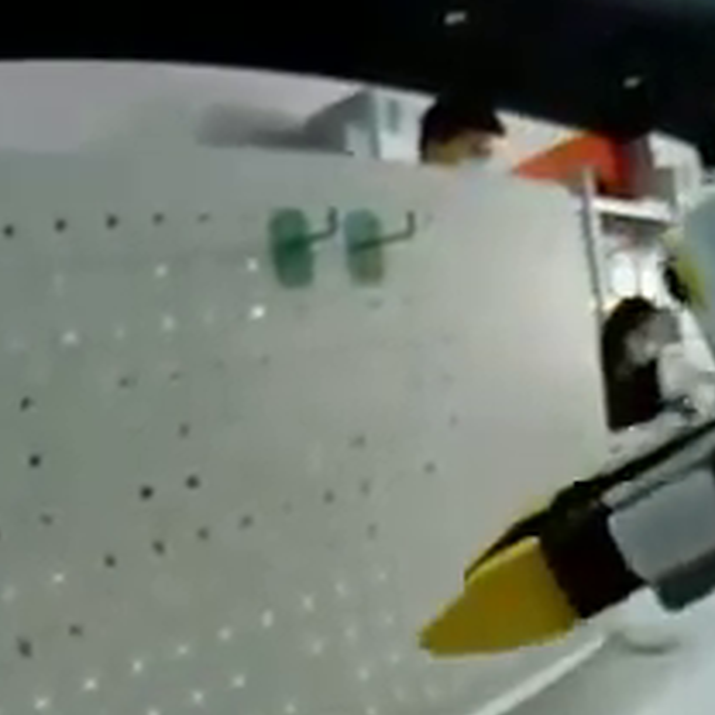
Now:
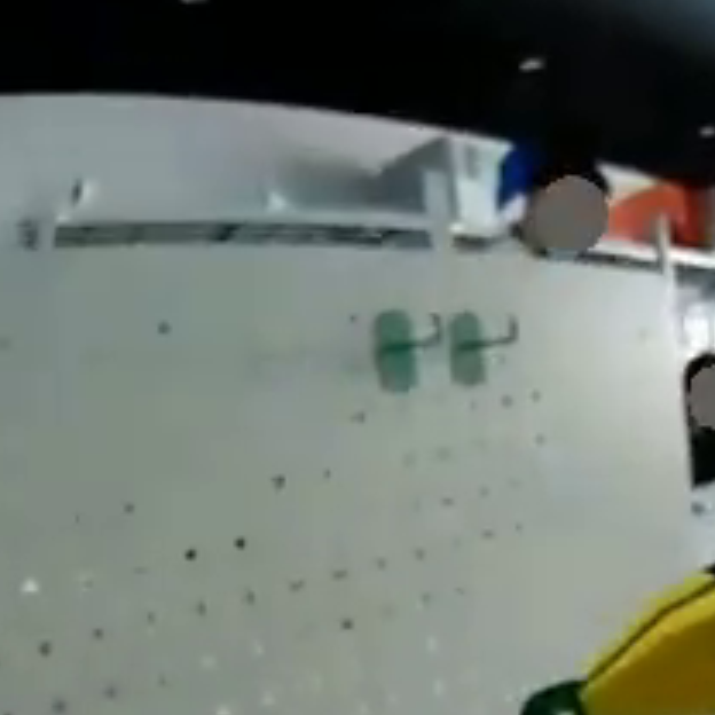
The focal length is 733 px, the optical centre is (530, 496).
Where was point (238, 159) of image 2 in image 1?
[163, 120]
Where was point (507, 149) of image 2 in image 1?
[429, 103]
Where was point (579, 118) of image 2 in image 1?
[502, 71]
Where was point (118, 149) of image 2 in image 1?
[39, 117]
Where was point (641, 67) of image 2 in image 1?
[566, 19]
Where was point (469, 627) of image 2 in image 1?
[382, 567]
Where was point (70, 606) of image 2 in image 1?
out of view
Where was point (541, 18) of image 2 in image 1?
out of view
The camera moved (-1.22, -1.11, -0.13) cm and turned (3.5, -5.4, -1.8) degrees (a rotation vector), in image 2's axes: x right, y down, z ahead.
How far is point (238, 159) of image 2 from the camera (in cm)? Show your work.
In image 1: (163, 120)
Lens distortion: too large to triangulate
Depth by eye ~ 266.3 cm
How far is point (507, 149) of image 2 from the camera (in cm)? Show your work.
In image 1: (429, 103)
Lens distortion: too large to triangulate
Depth by eye ~ 343.9 cm
